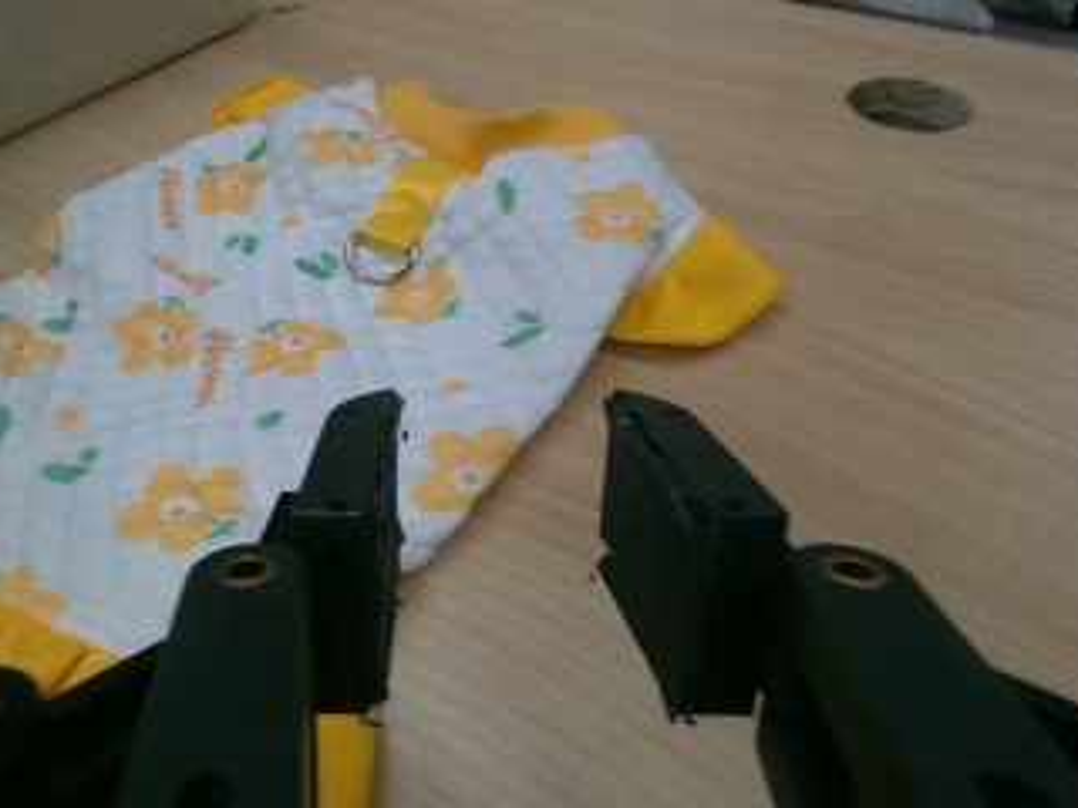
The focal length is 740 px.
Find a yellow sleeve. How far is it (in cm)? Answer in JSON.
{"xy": [715, 284], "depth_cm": 22.7}
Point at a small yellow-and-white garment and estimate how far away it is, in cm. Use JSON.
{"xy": [112, 395], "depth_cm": 21.1}
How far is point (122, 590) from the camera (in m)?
0.163
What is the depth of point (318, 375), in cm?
20.7
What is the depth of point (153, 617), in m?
0.156
